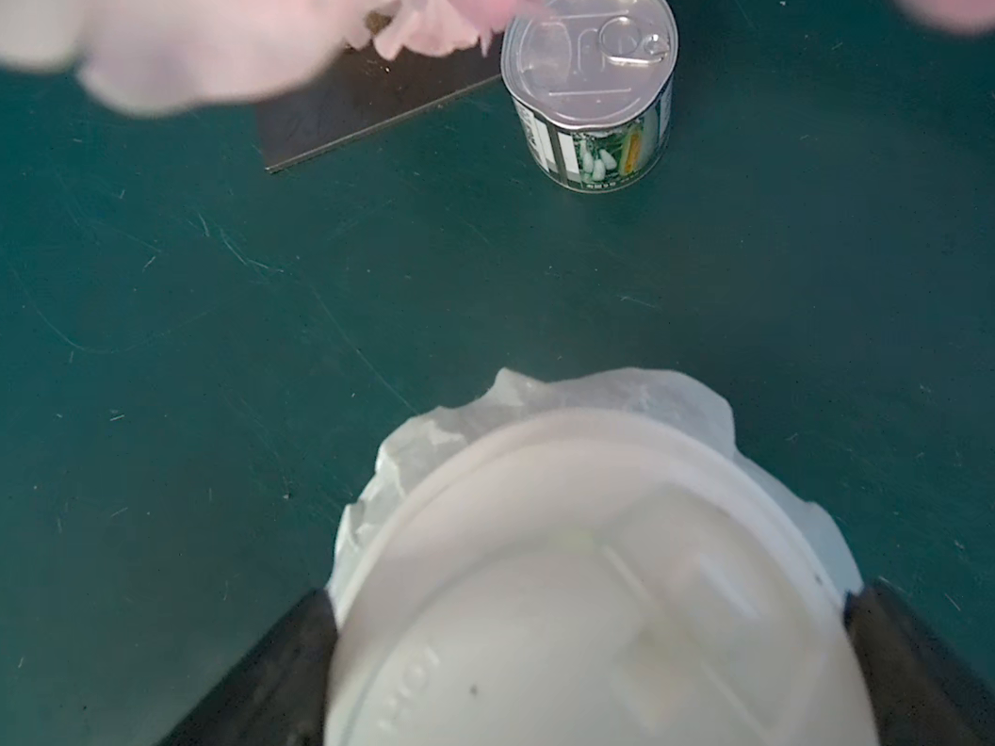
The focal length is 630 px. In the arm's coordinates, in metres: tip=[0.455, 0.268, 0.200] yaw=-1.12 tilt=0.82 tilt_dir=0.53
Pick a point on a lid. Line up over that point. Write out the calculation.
Lid: pixel (601, 694)
Spot straight below the gripper: (582, 646)
Error right in the picture ≈ 0.004 m
Error up in the picture ≈ -0.003 m
Picture right, in the arm's axes = (cos(yaw), sin(yaw)) = (cos(-1.12), sin(-1.12)) = (0.436, -0.900)
Picture up, in the arm's axes = (-sin(yaw), cos(yaw)) = (0.900, 0.436)
Move = error right × picture right + error up × picture up = 0.004 × (0.436, -0.900) + (-0.003) × (0.900, 0.436) = (-0.001, -0.005) m
Goal = tip + move = (0.455, 0.268) + (-0.001, -0.005) = (0.454, 0.263) m
Distance to move = √((-0.001)² + (-0.005)²) = 0.005 m
Lined up before moving (within 0.02 m)? 0.005 < 0.02, so yes
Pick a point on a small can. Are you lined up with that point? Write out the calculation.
Small can: pixel (589, 55)
Spot straight below the gripper: (582, 646)
Error right in the picture ≈ -0.007 m
Error up in the picture ≈ 0.199 m
Picture right, in the arm's axes = (cos(yaw), sin(yaw)) = (cos(-1.12), sin(-1.12)) = (0.436, -0.900)
Picture up, in the arm's axes = (-sin(yaw), cos(yaw)) = (0.900, 0.436)
Move = error right × picture right + error up × picture up = -0.007 × (0.436, -0.900) + 0.199 × (0.900, 0.436) = (0.176, 0.093) m
Goal = tip + move = (0.455, 0.268) + (0.176, 0.093) = (0.631, 0.361) m
Distance to move = √(0.176² + 0.093²) = 0.199 m
Lined up (within 0.02 m)? 0.199 ≥ 0.02, so no
